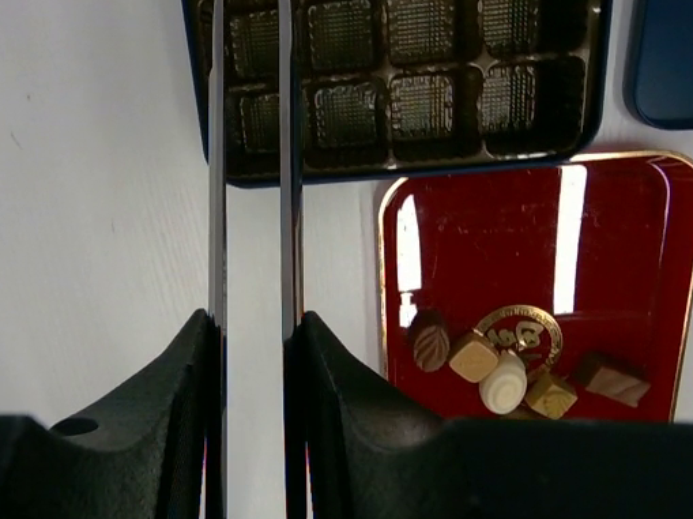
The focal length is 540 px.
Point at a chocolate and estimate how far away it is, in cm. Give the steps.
Pixel: (428, 334)
Opposite edges: (428, 309), (428, 371)
Apparent size = 371 - 309 = 62 px
Actual size ~ 3.7 cm
Distance = focal length * actual size / apparent size = 540 * 3.7 / 62 = 32.2 cm
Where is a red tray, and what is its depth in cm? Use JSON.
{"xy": [580, 249], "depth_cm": 30.6}
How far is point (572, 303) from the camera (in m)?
0.32
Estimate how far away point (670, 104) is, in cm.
27.2
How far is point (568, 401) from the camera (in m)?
0.32
